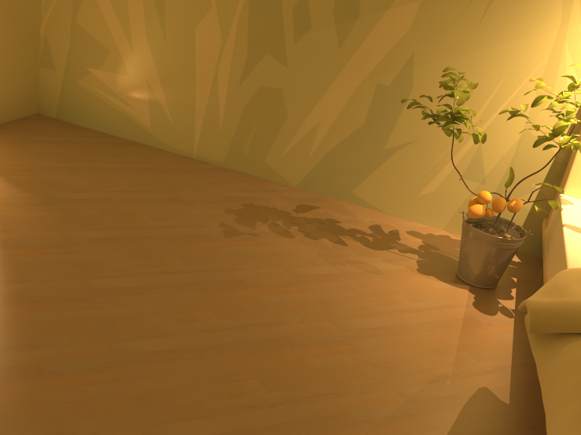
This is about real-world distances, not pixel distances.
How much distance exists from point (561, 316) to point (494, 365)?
2.12ft

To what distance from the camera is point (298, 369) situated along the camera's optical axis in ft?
7.03

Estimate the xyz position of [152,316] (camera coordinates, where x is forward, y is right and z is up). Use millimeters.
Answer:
(2256, -451, -326)

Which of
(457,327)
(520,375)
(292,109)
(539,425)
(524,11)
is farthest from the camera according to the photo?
(292,109)

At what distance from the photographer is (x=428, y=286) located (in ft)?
9.40

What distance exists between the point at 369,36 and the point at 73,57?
5.42 ft

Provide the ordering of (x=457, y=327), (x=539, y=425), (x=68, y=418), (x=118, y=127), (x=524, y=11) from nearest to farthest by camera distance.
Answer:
1. (x=68, y=418)
2. (x=539, y=425)
3. (x=457, y=327)
4. (x=524, y=11)
5. (x=118, y=127)

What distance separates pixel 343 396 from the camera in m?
2.06

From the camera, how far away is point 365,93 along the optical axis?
3.40 meters

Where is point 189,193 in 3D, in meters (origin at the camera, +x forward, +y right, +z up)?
(3.31, -0.48, 0.11)

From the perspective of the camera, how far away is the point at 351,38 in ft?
10.9

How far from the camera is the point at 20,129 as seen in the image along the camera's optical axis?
370 centimetres

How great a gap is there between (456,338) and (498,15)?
1480 mm

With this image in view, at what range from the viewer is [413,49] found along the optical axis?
3.26 m

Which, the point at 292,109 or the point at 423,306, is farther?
the point at 292,109

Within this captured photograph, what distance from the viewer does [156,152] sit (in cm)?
377

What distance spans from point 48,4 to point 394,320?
8.54ft

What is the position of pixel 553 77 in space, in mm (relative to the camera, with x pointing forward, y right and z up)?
(3124, 1146, 611)

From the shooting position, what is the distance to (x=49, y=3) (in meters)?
3.77

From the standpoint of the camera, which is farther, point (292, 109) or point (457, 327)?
point (292, 109)

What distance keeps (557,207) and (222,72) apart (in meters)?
1.76

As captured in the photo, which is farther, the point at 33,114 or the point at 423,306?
the point at 33,114

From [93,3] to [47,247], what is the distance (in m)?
1.70
